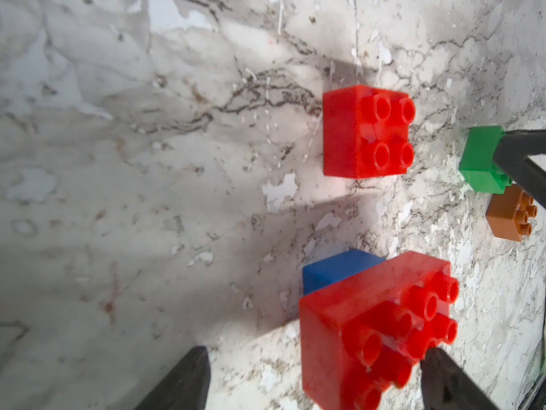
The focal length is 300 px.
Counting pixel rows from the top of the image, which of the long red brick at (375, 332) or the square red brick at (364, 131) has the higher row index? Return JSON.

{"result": "the long red brick"}

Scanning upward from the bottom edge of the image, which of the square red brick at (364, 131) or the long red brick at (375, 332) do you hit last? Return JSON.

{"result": "the square red brick"}

